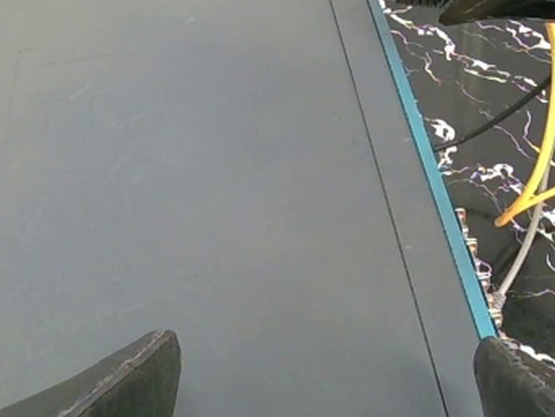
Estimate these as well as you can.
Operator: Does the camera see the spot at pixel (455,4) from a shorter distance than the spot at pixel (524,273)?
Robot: yes
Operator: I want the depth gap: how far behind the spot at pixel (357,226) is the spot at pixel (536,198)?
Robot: Approximately 34.0 cm.
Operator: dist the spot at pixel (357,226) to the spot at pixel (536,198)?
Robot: ~39.8 cm
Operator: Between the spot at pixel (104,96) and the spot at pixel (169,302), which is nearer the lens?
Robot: It looks like the spot at pixel (169,302) is nearer.
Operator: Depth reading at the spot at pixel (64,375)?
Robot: Depth: 21.0 cm.
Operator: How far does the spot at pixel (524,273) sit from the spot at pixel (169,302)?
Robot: They're about 39.7 cm apart.
